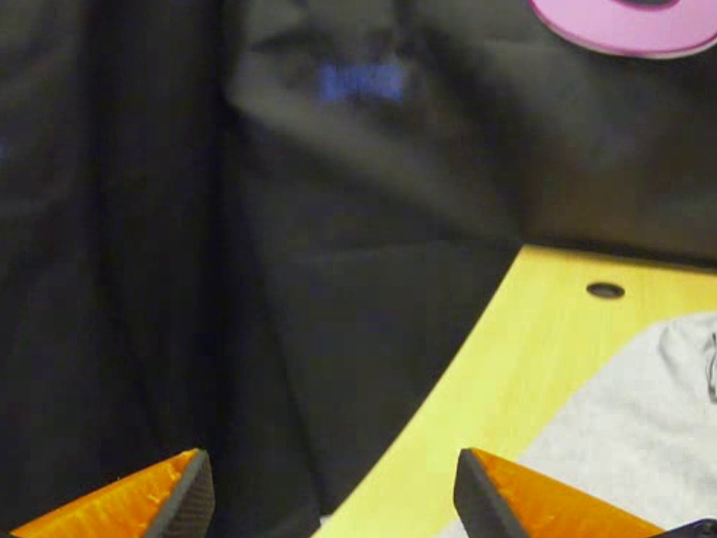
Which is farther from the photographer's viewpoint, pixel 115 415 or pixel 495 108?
pixel 495 108

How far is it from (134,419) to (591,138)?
68.5 cm

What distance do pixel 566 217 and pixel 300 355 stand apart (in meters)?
0.487

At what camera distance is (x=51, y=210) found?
1.098ft

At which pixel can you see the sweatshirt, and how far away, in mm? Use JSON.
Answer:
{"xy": [711, 425], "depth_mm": 268}

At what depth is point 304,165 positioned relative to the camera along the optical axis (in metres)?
0.638

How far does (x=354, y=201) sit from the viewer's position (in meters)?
0.662

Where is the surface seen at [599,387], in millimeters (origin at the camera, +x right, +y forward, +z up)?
(193, 326, -108)

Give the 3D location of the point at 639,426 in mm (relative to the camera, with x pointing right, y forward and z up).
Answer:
(206, 279, -132)

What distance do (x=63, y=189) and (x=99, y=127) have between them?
78mm

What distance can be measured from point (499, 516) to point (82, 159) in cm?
42.3

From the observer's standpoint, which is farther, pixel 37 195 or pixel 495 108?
pixel 495 108

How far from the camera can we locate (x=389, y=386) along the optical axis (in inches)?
30.43

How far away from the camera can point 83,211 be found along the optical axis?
36.5 cm

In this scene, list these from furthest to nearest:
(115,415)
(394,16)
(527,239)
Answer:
(527,239) → (394,16) → (115,415)

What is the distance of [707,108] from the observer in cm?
44.9

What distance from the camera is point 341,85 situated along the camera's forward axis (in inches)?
23.64

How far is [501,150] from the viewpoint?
607 mm
